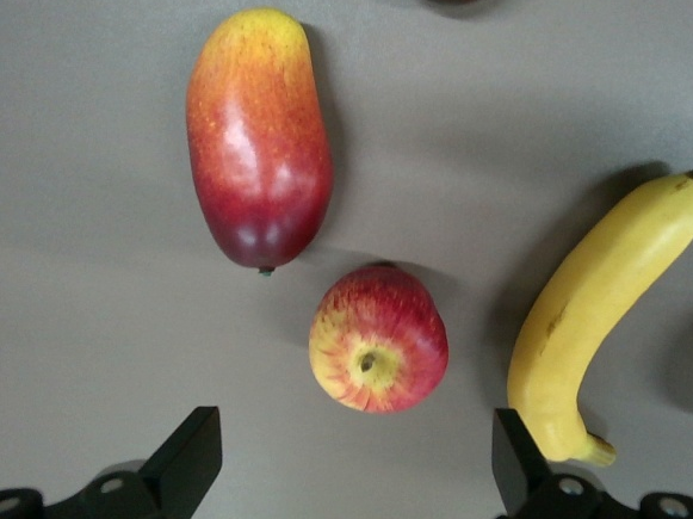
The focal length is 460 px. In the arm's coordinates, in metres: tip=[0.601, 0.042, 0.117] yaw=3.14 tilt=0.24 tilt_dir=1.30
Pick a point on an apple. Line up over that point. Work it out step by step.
Apple: pixel (377, 331)
Going straight down, the gripper lands at: (372, 346)
Error right in the picture ≈ 0.003 m
Error up in the picture ≈ 0.009 m
Picture right, in the arm's axes = (cos(yaw), sin(yaw)) = (cos(3.14), sin(3.14)) = (-1.000, 0.002)
Picture up, in the arm's axes = (-sin(yaw), cos(yaw)) = (-0.002, -1.000)
Move = error right × picture right + error up × picture up = 0.003 × (-1.000, 0.002) + 0.009 × (-0.002, -1.000) = (-0.003, -0.009) m
Target = tip + move = (0.601, 0.042) + (-0.003, -0.009) = (0.598, 0.033) m
Distance to move = √((-0.003)² + (-0.009)²) = 0.009 m
Lined up to begin with (within 0.02 m)? 0.009 < 0.02, so yes
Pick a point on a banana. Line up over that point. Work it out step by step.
Banana: pixel (645, 232)
Going straight down, the gripper lands at: (372, 346)
Error right in the picture ≈ 0.132 m
Error up in the picture ≈ 0.050 m
Picture right, in the arm's axes = (cos(yaw), sin(yaw)) = (cos(3.14), sin(3.14)) = (-1.000, 0.002)
Picture up, in the arm's axes = (-sin(yaw), cos(yaw)) = (-0.002, -1.000)
Move = error right × picture right + error up × picture up = 0.132 × (-1.000, 0.002) + 0.050 × (-0.002, -1.000) = (-0.132, -0.050) m
Target = tip + move = (0.601, 0.042) + (-0.132, -0.050) = (0.469, -0.008) m
Distance to move = √((-0.132)² + (-0.050)²) = 0.141 m
Lined up to begin with (within 0.02 m)? 0.141 ≥ 0.02, so no
